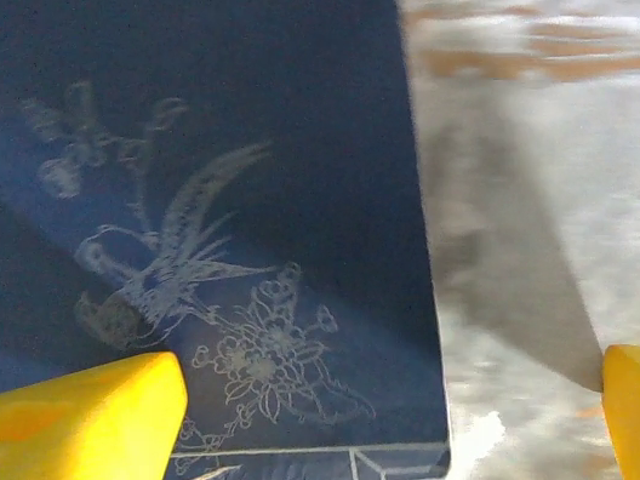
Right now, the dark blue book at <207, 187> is 50 mm from the gripper tips.
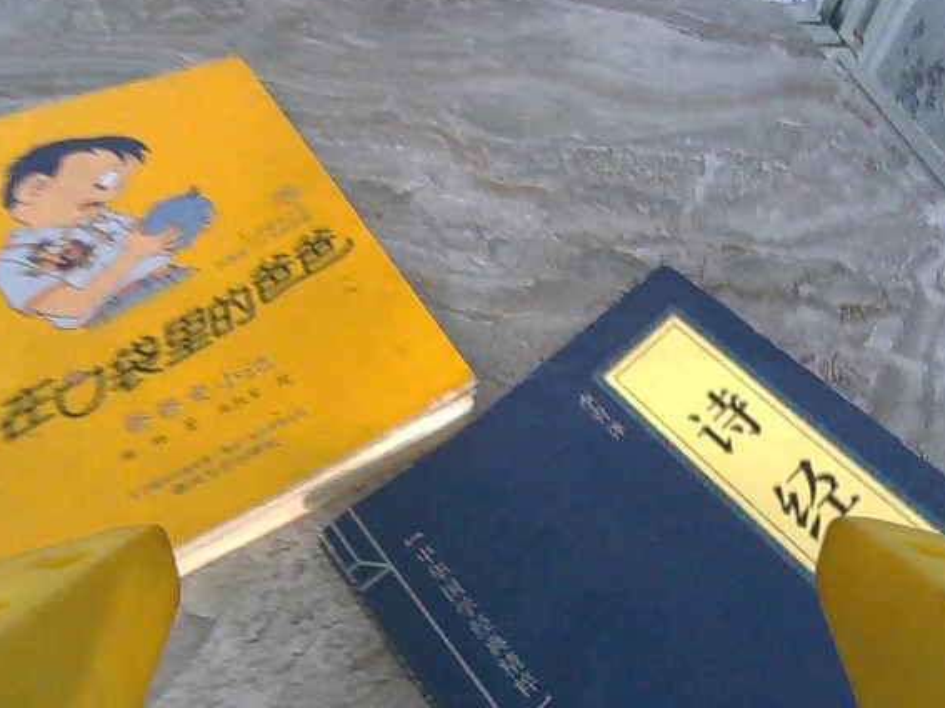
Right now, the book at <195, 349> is 133 mm from the gripper tips.
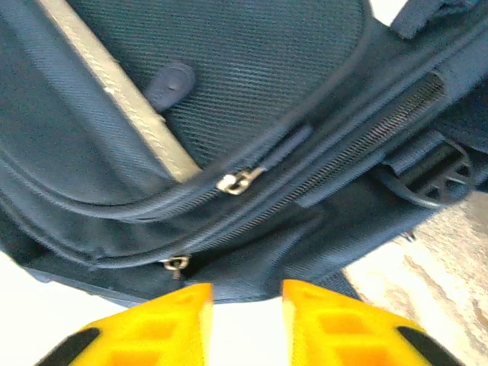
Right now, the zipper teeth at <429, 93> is 96 mm from the gripper tips.
